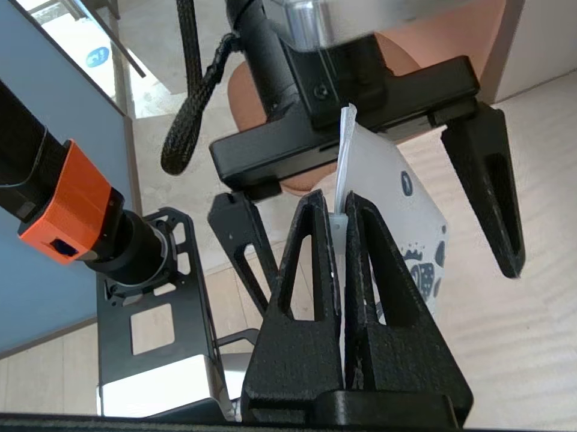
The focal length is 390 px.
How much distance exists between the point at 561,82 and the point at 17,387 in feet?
5.38

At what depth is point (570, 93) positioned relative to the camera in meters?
0.34

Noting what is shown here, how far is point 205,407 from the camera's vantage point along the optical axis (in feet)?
1.55

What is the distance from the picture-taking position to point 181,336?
512mm

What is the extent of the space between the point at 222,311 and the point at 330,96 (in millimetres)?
1163

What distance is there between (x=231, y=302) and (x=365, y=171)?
1.16m

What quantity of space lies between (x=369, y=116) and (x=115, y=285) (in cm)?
50.3

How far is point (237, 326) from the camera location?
1.20 meters

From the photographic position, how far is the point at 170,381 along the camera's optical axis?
0.48m

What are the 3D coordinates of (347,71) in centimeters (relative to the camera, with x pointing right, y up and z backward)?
(2.3, 5.6, -14.8)

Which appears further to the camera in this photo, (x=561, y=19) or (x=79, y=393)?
(x=79, y=393)

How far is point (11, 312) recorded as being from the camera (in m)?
1.11

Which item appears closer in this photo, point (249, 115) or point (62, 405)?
point (249, 115)

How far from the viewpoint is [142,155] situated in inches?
67.08

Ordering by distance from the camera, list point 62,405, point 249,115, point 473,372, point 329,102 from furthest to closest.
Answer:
point 62,405
point 249,115
point 473,372
point 329,102

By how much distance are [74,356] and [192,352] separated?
39.68 inches

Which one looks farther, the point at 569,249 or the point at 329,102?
the point at 569,249

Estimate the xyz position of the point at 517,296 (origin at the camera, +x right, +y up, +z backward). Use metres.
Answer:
(0.172, -0.060, -0.281)

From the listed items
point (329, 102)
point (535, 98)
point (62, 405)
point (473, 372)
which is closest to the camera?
point (329, 102)

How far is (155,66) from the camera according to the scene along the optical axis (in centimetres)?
198.6

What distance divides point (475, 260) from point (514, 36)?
182 millimetres

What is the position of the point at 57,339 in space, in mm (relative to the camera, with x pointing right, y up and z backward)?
(-783, -420, -1326)

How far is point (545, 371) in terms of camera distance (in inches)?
10.07
